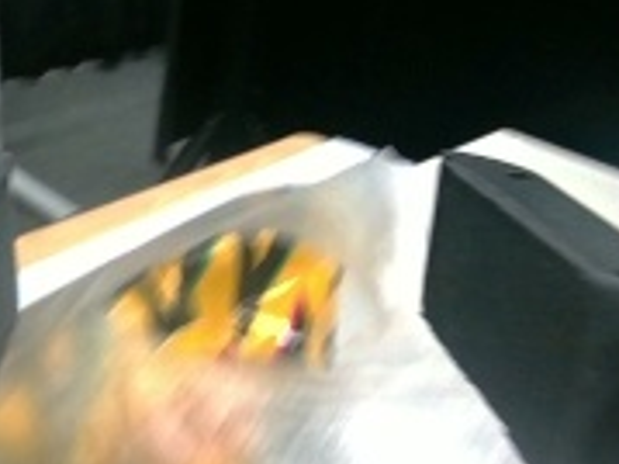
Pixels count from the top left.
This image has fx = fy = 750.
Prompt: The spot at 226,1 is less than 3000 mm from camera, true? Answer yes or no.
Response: Yes.

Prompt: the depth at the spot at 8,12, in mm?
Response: 2318 mm.

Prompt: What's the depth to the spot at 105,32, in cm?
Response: 269.6 cm.

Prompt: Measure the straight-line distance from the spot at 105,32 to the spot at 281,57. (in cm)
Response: 136.8 cm.

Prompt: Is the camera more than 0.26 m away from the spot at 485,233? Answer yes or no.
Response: No.

